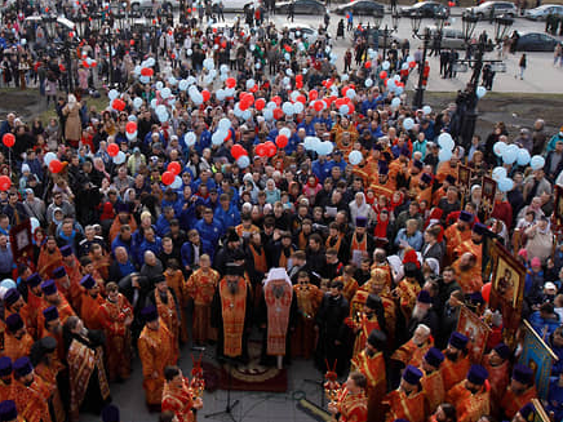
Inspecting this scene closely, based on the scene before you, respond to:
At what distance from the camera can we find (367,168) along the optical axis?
1178cm

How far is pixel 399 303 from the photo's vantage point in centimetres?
790

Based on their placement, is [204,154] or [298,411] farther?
[204,154]

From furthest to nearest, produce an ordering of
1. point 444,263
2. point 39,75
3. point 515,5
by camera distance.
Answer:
point 515,5 → point 39,75 → point 444,263

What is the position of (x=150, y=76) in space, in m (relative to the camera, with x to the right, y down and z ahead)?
(-3.83, -3.92, 17.42)

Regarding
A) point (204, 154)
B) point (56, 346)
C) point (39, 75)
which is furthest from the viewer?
point (39, 75)

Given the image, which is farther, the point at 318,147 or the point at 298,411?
the point at 318,147

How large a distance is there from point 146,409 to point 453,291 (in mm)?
4039

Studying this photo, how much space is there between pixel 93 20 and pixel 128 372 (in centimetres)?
2692

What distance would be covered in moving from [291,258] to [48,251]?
3.39m

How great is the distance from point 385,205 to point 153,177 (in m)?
4.18

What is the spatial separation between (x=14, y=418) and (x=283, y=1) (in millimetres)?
35344

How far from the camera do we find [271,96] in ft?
55.3

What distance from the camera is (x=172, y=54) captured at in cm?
2448

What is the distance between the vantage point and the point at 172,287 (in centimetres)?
851

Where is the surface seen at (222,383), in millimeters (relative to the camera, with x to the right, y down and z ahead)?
(-798, 2264, 8214)

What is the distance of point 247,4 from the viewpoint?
111 feet

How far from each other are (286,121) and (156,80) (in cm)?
568

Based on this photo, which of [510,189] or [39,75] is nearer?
[510,189]

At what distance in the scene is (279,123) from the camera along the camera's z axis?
1403 cm

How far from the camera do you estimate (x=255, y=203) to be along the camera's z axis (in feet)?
33.6

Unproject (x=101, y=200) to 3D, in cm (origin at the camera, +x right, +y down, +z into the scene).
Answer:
(-319, -18, 1058)

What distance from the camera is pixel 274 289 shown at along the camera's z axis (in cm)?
791
